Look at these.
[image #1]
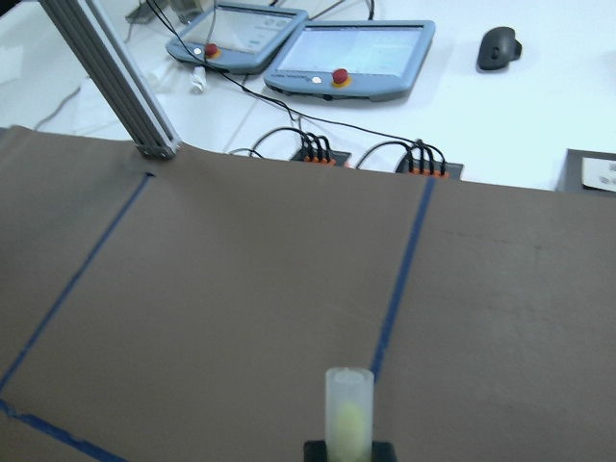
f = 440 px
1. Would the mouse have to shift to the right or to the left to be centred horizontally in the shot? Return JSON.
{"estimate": "left"}
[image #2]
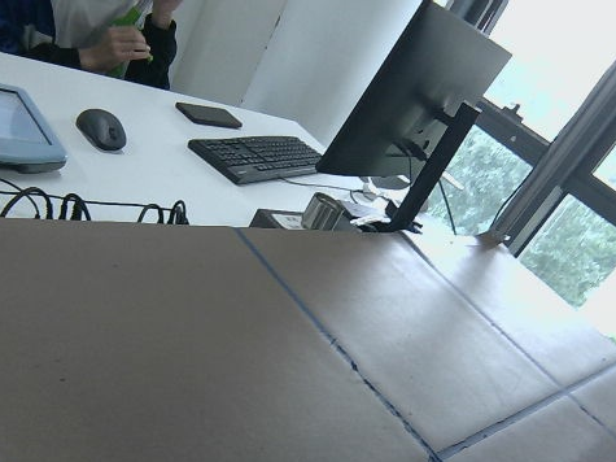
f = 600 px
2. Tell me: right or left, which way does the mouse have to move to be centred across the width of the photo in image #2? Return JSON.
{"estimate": "right"}
